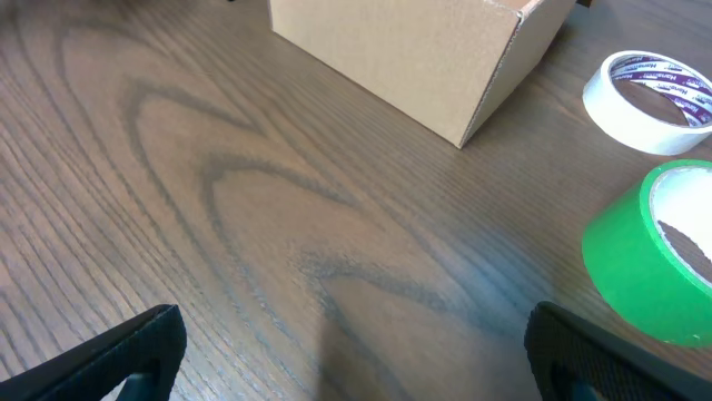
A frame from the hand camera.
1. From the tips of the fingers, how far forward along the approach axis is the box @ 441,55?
6.3 inches ahead.
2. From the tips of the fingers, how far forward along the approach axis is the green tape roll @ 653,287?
2.7 inches ahead.
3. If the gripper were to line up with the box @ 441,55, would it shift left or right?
Confirmed: right.
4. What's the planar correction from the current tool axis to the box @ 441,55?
Aligning the claw with the box @ 441,55 in the gripper's frame takes 2.0 inches to the right and 2.4 inches up.
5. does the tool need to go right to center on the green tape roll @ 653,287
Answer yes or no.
yes
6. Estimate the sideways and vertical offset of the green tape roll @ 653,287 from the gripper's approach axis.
You'd move 5.7 inches to the right and 1.6 inches down.
